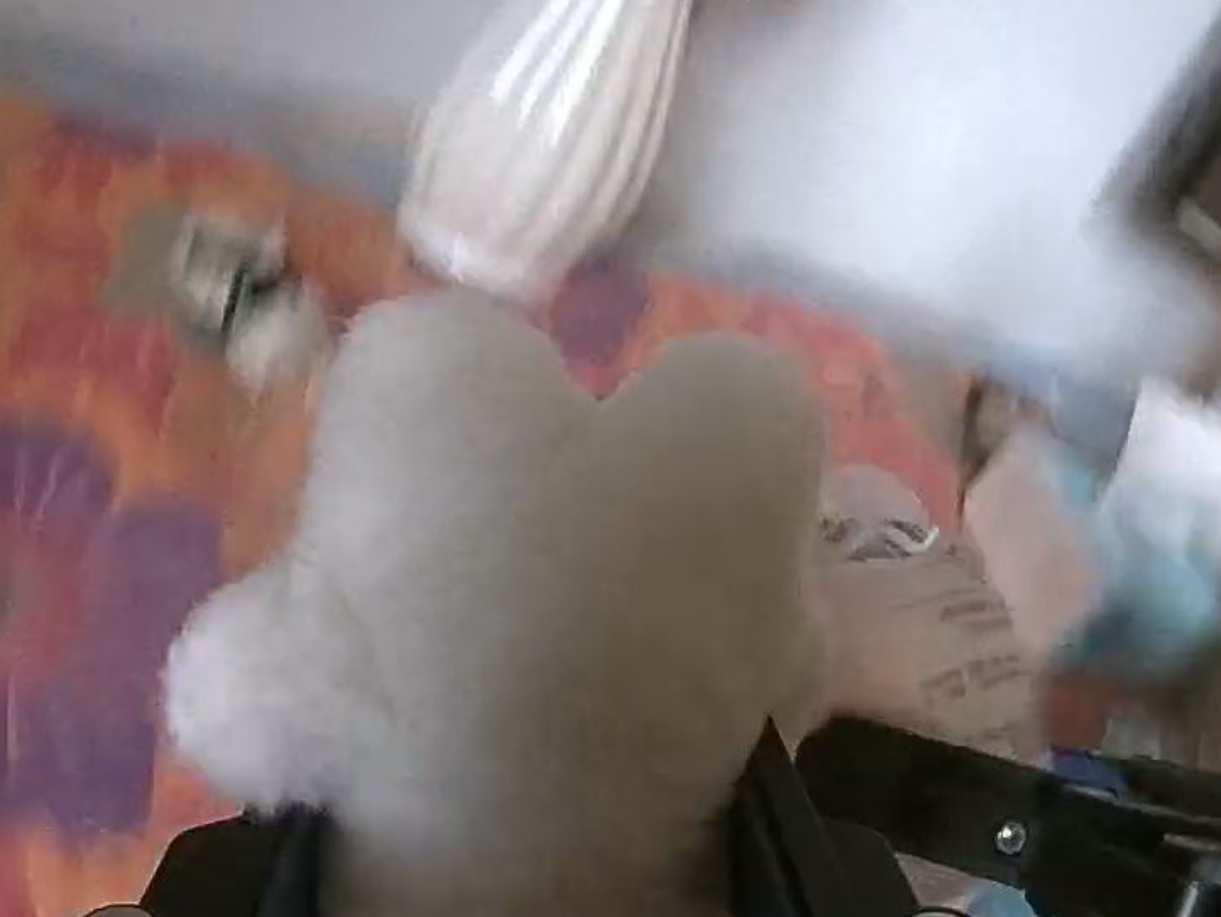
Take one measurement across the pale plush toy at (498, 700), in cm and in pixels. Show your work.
Actual span ~ 6.7 cm
Edges: (166, 697), (809, 703)
Span in the image = sqrt((809 - 166)**2 + (703 - 697)**2) = 643 px
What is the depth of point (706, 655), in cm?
9.8
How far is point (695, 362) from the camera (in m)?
0.108
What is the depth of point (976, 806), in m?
0.134
